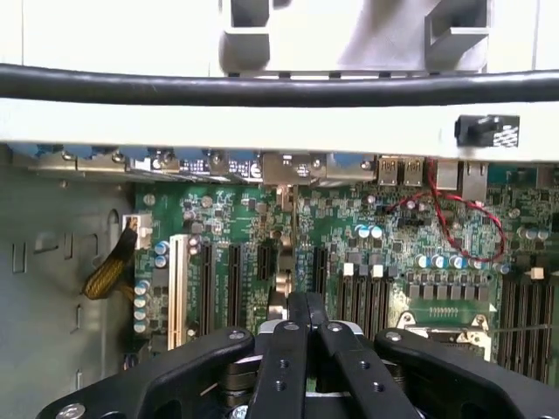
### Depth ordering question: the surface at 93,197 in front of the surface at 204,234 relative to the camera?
yes

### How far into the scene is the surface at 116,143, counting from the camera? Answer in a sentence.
Looking through the camera, the surface at 116,143 is about 3.9 in away.

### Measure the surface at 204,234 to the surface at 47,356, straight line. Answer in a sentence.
The Euclidean distance from the surface at 204,234 to the surface at 47,356 measures 4.6 in.

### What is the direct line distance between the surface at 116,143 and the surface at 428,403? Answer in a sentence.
The actual distance between the surface at 116,143 and the surface at 428,403 is close to 4.6 in.

